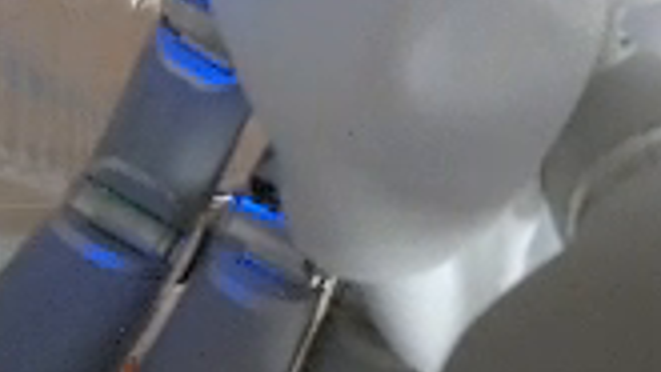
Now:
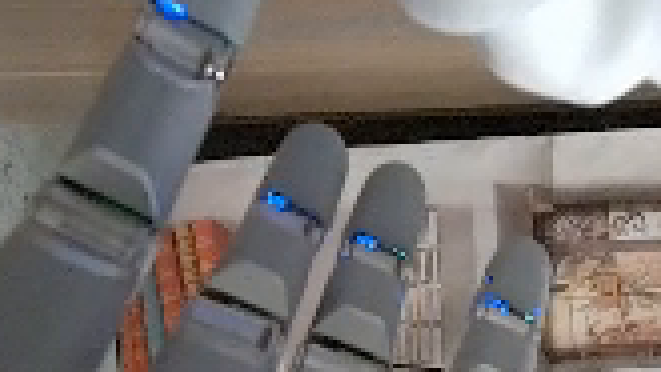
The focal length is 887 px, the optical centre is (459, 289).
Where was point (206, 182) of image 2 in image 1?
hidden
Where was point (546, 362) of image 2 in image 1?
out of view
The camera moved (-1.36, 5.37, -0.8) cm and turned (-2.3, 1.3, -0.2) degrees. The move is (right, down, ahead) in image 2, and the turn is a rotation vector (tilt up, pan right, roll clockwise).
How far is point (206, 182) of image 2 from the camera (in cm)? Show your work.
Match in image 1: hidden, so can't triangulate
Estimated depth ≈ 68.7 cm
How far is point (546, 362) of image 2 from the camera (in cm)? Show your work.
Match in image 1: out of view, so can't triangulate
Estimated depth ≈ 70.9 cm
